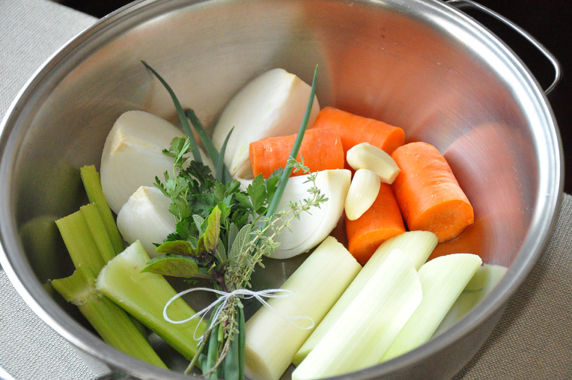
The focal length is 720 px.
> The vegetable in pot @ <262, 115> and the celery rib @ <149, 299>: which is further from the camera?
The vegetable in pot is deeper.
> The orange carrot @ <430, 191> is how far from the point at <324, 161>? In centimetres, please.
Best guess: 7.9 cm.
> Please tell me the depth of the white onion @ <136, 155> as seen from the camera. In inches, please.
Maybe 19.6 in.
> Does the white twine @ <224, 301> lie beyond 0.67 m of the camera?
no
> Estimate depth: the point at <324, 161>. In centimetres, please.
The depth is 52.2 cm.
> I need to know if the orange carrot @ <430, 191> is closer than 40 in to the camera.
yes
